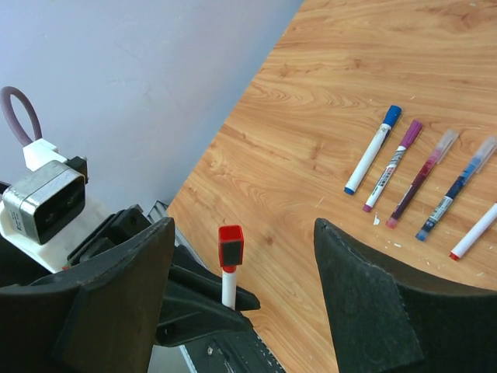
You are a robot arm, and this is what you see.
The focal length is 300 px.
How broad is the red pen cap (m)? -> 0.013
